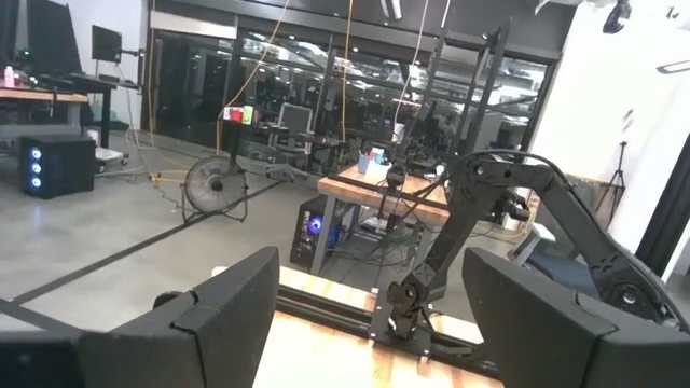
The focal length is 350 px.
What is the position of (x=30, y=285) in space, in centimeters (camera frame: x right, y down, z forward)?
(-174.2, 48.3, 190.1)

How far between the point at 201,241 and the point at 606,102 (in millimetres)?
4609

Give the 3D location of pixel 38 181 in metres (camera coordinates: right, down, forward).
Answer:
(-2.575, -0.132, 2.877)

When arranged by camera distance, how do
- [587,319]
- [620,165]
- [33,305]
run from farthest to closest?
[620,165], [33,305], [587,319]

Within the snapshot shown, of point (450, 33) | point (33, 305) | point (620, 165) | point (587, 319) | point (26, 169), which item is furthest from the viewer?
point (450, 33)

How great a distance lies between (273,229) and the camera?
11.107 feet

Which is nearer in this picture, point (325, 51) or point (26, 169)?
point (26, 169)

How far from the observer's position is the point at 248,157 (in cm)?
498.1

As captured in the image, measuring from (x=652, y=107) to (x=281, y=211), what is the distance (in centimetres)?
423.0

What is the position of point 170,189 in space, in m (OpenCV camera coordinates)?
(-1.926, -0.090, 3.798)

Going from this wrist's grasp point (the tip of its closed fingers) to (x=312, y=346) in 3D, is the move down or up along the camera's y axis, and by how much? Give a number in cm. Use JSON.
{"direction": "down", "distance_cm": 26.2}

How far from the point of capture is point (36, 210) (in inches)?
106.67

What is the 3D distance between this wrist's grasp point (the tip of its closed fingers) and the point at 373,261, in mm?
2645

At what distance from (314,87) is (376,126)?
100.9 cm

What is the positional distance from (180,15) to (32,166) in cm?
292.0

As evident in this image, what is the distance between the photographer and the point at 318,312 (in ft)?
2.455

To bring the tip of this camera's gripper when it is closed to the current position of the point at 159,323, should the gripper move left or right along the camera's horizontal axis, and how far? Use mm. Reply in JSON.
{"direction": "left", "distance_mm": 43}

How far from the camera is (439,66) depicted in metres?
4.541

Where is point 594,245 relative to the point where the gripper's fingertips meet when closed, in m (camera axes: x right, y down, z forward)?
(0.320, 0.045, 0.351)

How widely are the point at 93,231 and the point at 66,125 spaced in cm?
130.1

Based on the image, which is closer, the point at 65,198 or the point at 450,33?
the point at 65,198

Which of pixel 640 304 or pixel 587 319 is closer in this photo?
pixel 587 319

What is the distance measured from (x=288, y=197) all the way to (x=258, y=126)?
97.8cm

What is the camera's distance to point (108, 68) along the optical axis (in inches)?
141.72

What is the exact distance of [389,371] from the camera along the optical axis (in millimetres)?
637

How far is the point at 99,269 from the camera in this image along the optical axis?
216.6cm

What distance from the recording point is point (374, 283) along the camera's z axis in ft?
7.942
